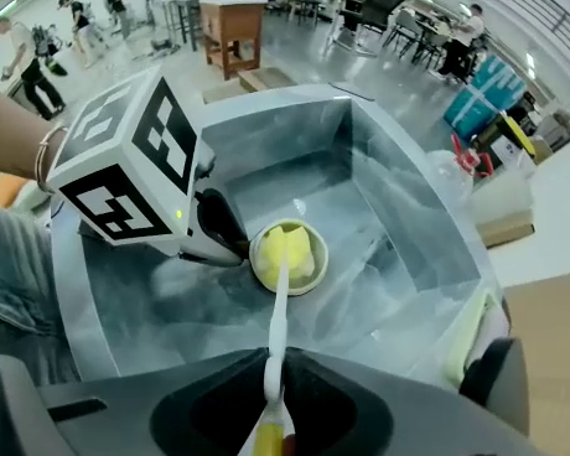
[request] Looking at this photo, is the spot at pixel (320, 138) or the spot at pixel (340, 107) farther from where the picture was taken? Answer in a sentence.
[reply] Between the spot at pixel (320, 138) and the spot at pixel (340, 107), the one lying at greater depth is the spot at pixel (320, 138).
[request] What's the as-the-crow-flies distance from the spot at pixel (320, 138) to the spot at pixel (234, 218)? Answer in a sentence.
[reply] The 3D distance between the spot at pixel (320, 138) and the spot at pixel (234, 218) comes to 9.2 inches.
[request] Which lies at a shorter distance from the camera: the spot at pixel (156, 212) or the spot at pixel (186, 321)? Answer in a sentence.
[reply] For the spot at pixel (156, 212) versus the spot at pixel (186, 321), closer to the camera is the spot at pixel (156, 212).
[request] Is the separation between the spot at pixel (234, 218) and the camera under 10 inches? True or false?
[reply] true
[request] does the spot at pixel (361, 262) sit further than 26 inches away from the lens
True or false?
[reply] false
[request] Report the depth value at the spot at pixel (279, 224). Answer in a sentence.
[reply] The range from the camera to the spot at pixel (279, 224) is 8.8 inches.
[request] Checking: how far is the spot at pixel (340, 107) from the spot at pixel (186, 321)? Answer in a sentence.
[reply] The distance separating the spot at pixel (340, 107) and the spot at pixel (186, 321) is roughly 15.9 inches.
